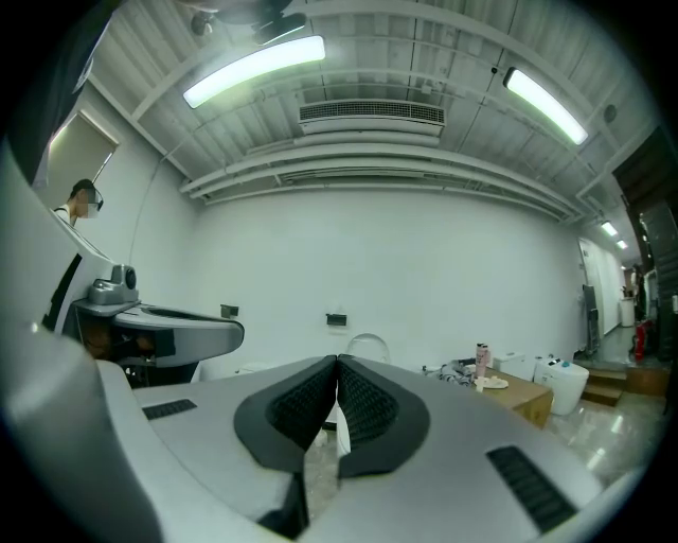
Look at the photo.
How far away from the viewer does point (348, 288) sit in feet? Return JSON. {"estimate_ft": 4.8}
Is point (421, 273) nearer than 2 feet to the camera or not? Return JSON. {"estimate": false}
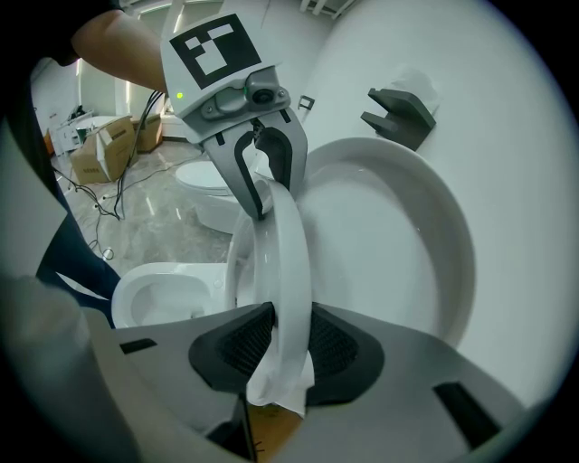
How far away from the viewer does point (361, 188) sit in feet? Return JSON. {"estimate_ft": 0.5}
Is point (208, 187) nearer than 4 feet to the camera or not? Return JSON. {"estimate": true}
